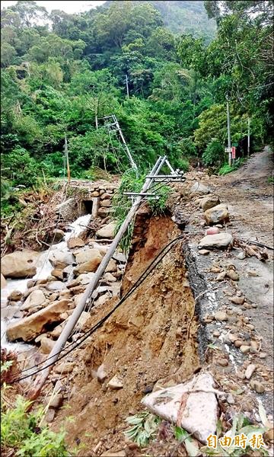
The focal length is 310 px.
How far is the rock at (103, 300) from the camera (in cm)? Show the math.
Opposite edges: (94, 305), (110, 294)
Real span ≈ 35.5 cm
Apparent span = √((110 − 94)² + (305 − 294)²) = 19 px
Distance from the camera = focal length × real span ÷ apparent span = 310 × 35.5 ÷ 19 = 579.2 cm
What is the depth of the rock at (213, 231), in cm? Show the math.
Opposite edges: (205, 232), (219, 230)
Real span ≈ 17.1 cm
Apparent span = √((219 − 205)² + (232 − 230)²) = 14 px
Distance from the camera = focal length × real span ÷ apparent span = 310 × 17.1 ÷ 14 = 378.6 cm
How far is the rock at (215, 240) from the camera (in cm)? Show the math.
Opposite edges: (199, 241), (232, 241)
Real span ≈ 36.4 cm
Apparent span = 232 − 199 = 33 px
Distance from the camera = focal length × real span ÷ apparent span = 310 × 36.4 ÷ 33 = 341.9 cm
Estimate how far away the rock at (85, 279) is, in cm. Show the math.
Opposite edges: (76, 279), (92, 279)
Real span ≈ 33.9 cm
Apparent span = 92 − 76 = 16 px
Distance from the camera = focal length × real span ÷ apparent span = 310 × 33.9 ÷ 16 = 656.8 cm
